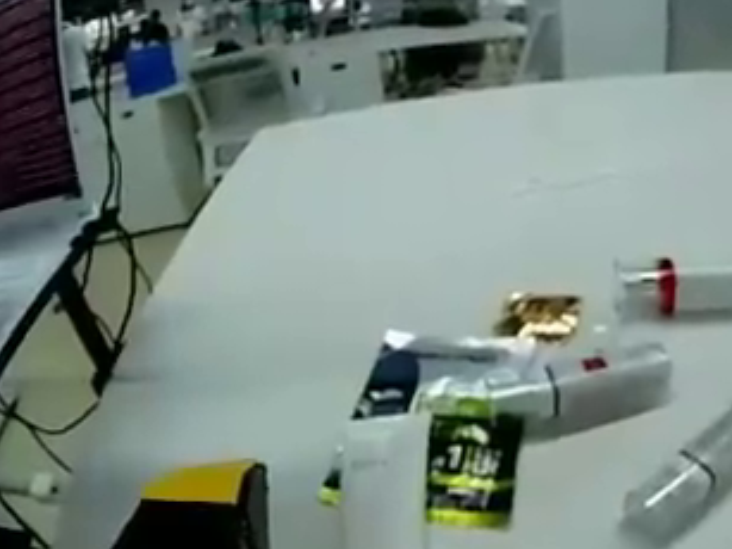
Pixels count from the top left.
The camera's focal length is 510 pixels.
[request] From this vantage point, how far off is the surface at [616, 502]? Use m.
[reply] 0.239 meters
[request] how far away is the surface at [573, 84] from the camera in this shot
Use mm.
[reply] 1057 millimeters
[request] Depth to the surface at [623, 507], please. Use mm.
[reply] 226 millimeters
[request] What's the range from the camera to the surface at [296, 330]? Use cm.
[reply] 45.7 centimeters
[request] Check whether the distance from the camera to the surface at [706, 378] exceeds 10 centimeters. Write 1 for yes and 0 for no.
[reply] 1
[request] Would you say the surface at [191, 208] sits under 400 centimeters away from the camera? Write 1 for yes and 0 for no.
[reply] 1
